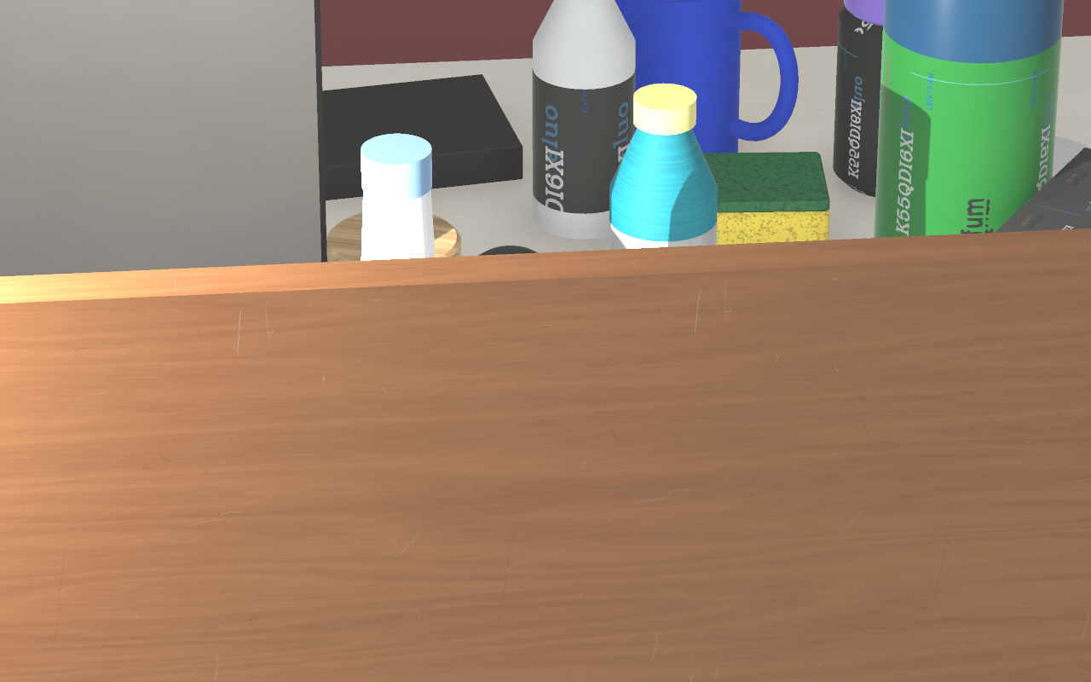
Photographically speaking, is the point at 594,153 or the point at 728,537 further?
the point at 594,153

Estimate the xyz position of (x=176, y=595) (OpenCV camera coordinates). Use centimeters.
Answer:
(-13.2, 9.1, 147.3)

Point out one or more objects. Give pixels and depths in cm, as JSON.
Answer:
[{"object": "box", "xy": [430, 114], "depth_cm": 225.6}]

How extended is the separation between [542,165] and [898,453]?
0.711 m

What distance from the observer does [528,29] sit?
4.136m

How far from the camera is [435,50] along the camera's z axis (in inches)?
161.04

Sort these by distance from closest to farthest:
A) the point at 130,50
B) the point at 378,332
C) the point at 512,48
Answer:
the point at 378,332
the point at 130,50
the point at 512,48

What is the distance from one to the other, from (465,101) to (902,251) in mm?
849

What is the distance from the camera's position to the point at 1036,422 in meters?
1.474

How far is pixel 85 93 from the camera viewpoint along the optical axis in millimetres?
1772

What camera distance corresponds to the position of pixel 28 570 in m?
1.463

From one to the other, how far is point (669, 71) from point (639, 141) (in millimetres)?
241

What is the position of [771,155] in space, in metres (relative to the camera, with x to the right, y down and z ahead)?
(0.119, -0.098, 2.170)

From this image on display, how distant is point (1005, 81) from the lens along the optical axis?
2.000 metres

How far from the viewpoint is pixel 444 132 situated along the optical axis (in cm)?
223.6

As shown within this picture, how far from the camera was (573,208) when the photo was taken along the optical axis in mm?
2161

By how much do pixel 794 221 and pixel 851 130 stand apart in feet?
0.307

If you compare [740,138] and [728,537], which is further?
[740,138]
